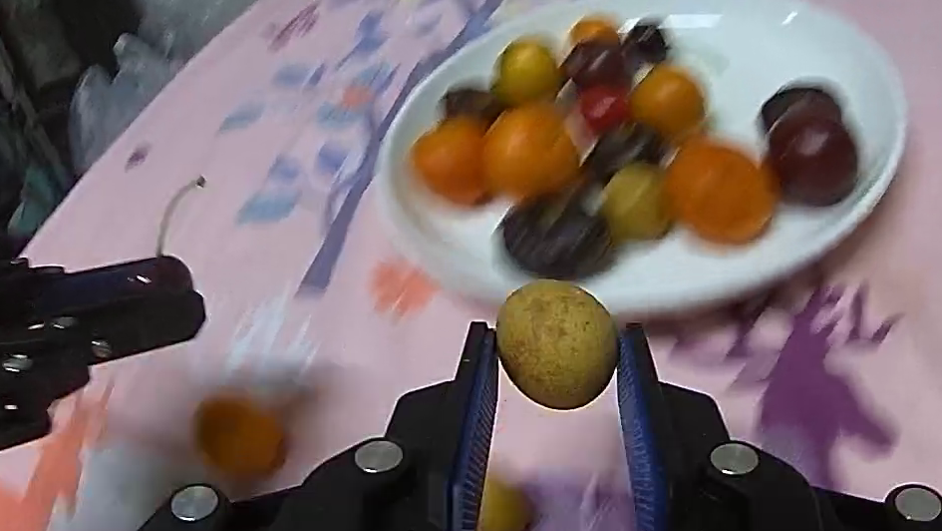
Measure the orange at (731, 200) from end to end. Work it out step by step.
Real size ≈ 4.5 cm
Edge pixels: (672, 161), (767, 224)
Size in the image = √((767 - 672)² + (224 - 161)²) = 114 px
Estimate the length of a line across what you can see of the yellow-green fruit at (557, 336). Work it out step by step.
Real size ≈ 2.5 cm
Edge pixels: (557, 281), (557, 408)
Size in the image = 408 - 281 = 127 px
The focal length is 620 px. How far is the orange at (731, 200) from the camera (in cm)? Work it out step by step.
Distance = focal length · real size / size in the image = 620 · 4.5 / 114 = 24.5 cm
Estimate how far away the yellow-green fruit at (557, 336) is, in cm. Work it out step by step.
Distance = focal length · real size / size in the image = 620 · 2.5 / 127 = 12.2 cm
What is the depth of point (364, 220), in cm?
30.6
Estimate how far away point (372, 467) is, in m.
0.072
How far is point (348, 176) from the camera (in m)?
0.353
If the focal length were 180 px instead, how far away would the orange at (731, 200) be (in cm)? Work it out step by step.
Distance = focal length · real size / size in the image = 180 · 4.5 / 114 = 7.1 cm
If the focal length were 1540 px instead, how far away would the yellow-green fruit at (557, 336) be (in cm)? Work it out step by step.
Distance = focal length · real size / size in the image = 1540 · 2.5 / 127 = 30.3 cm
